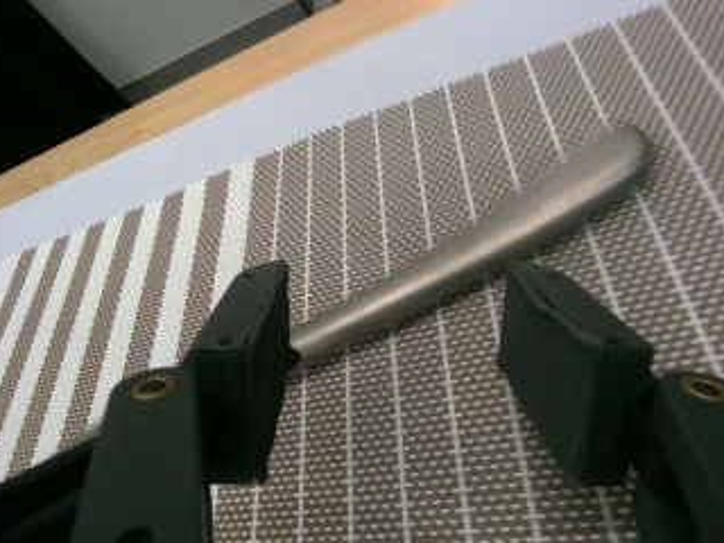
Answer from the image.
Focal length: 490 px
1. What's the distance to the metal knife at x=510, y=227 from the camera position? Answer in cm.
Approx. 12.0 centimetres.
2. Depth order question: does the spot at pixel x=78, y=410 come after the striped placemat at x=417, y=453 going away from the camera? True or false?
True.
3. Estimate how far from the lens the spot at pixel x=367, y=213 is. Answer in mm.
Approx. 153 millimetres.
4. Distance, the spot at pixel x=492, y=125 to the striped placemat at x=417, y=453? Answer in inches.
Approx. 3.8 inches.
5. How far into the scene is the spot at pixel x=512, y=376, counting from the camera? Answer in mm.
Approx. 104 millimetres.
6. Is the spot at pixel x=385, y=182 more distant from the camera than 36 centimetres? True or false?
False.
